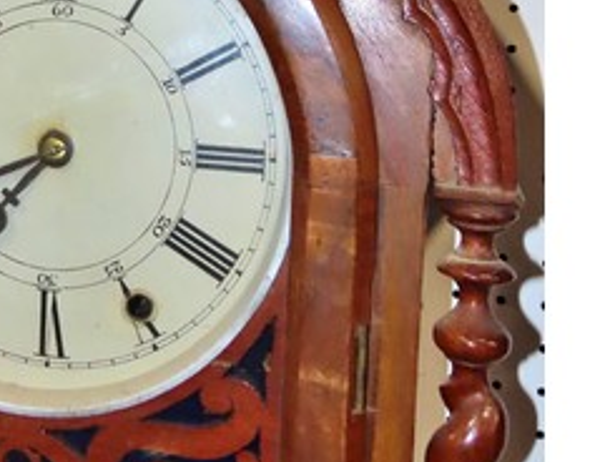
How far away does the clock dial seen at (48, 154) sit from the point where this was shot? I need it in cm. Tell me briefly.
Maybe 111.4 centimeters.
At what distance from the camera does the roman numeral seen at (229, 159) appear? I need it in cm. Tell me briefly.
Roughly 108.7 centimeters.
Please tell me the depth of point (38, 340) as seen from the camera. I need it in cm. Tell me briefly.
That's 111.6 centimeters.
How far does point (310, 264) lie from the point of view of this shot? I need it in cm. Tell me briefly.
Looks like 105.1 centimeters.
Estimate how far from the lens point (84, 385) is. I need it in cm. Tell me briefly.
Roughly 110.2 centimeters.
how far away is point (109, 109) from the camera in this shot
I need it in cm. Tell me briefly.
111.1 centimeters, roughly.
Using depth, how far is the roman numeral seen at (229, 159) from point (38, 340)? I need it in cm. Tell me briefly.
Straight line: 14.3 centimeters.
